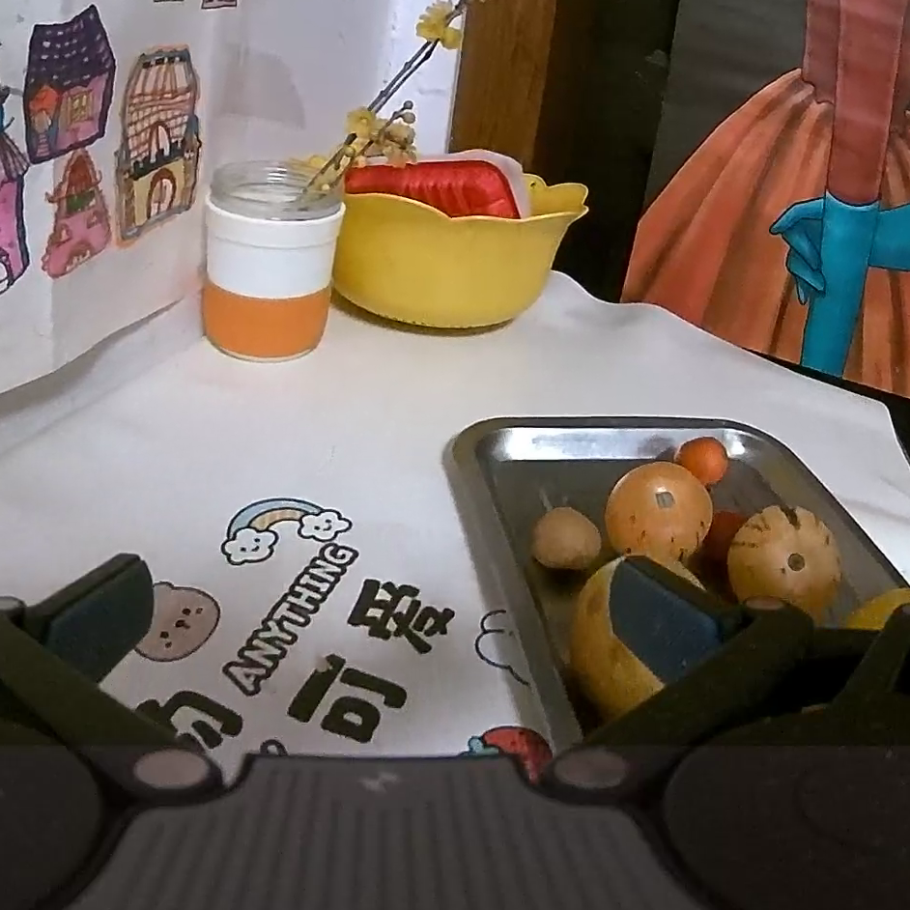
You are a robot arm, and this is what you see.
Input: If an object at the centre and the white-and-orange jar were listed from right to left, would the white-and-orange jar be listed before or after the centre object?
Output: After
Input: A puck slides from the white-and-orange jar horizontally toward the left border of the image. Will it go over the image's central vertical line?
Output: No
